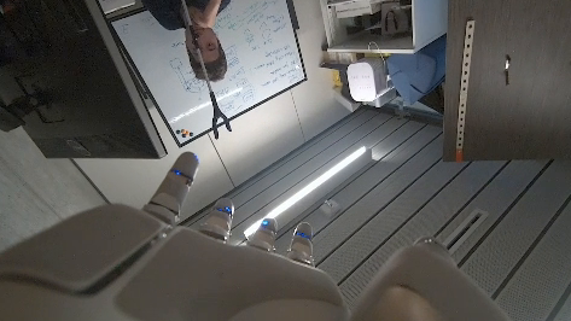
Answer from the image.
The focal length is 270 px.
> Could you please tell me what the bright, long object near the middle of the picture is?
It is a lit strip light on the ceiling.
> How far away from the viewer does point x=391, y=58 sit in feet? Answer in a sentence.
From the viewpoint of this photo, point x=391, y=58 is 4.2 ft away.
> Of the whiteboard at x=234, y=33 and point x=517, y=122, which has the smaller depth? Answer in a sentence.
Checking the whiteboard at x=234, y=33 against point x=517, y=122, the one with less depth is point x=517, y=122.
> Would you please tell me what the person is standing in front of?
A whiteboard with writing
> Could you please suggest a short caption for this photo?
Upside-down room view past a robot hand
